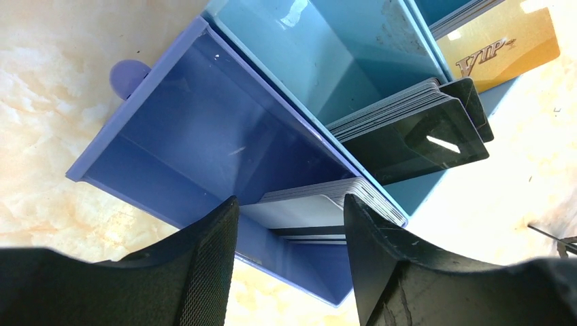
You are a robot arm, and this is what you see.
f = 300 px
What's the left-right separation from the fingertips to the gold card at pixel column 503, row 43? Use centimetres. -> 13.0 cm to the right
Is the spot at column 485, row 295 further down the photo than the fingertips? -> yes
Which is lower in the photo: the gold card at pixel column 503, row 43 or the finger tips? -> the finger tips
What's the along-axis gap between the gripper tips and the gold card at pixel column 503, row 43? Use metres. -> 0.091 m
